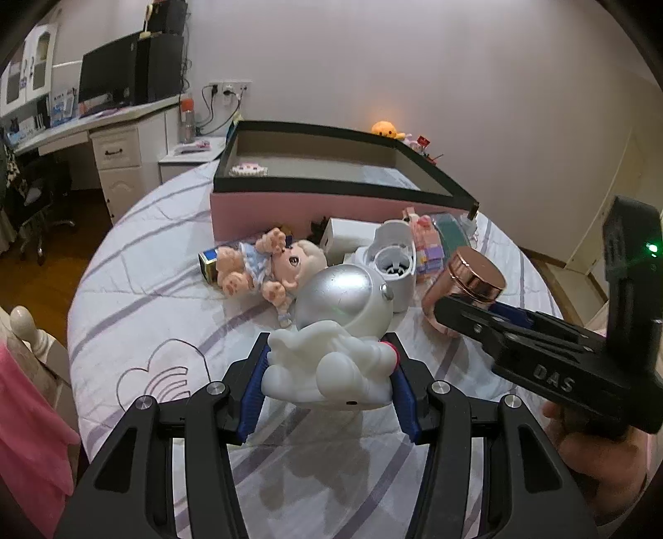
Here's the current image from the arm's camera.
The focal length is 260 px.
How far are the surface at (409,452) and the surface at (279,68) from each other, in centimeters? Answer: 150.5
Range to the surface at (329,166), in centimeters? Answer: 37.0
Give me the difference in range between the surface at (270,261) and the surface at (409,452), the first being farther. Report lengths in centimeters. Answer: 5.3
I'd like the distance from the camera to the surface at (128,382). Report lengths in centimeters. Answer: 10.5
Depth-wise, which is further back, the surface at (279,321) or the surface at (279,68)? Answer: surface at (279,68)
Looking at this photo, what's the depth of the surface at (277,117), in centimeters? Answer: 121.0
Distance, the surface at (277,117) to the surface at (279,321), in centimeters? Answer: 139.5
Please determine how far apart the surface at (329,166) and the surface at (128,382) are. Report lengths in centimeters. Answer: 36.8
